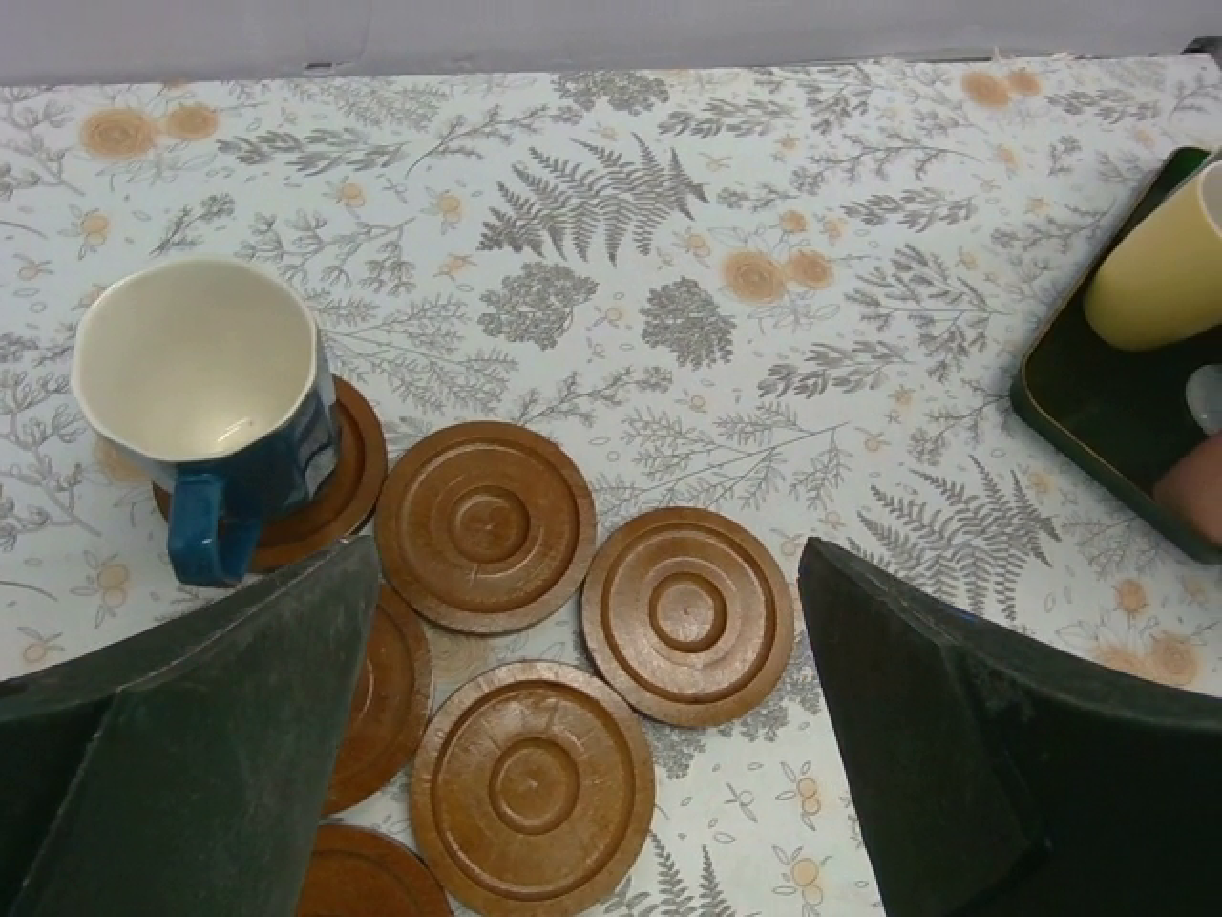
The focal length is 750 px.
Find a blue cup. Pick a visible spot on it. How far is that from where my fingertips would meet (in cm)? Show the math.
Where the fingertips would meet: at (589, 556), depth ~ 14.9 cm
Blue cup: at (201, 377), depth ~ 30.5 cm
Ahead = object depth - fingertip depth = 30.5 - 14.9 = 15.6 cm
Right of the fingertips ~ -16.0 cm
Down from the fingertips ~ -5.4 cm
Straight-line distance = sqrt(ahead**2 + right**2 + down**2) = sqrt(15.6**2 + (-16.0)**2 + (-5.4)**2) = 23.0 cm
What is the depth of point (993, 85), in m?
0.585
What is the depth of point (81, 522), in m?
0.349
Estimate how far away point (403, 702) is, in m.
0.335
